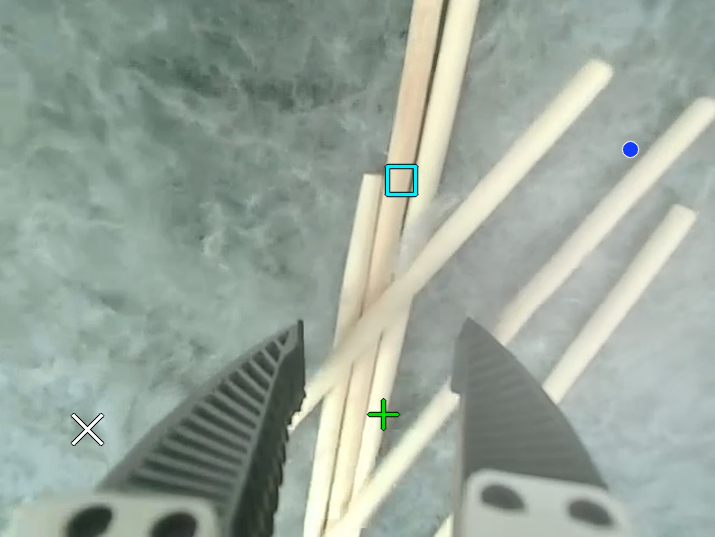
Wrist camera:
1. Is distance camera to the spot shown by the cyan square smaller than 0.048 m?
nope
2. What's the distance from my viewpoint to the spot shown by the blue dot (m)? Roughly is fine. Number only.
0.11
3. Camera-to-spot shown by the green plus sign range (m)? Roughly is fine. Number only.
0.14
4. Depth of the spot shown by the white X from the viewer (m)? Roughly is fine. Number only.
0.15
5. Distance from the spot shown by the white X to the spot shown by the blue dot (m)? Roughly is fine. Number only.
0.16
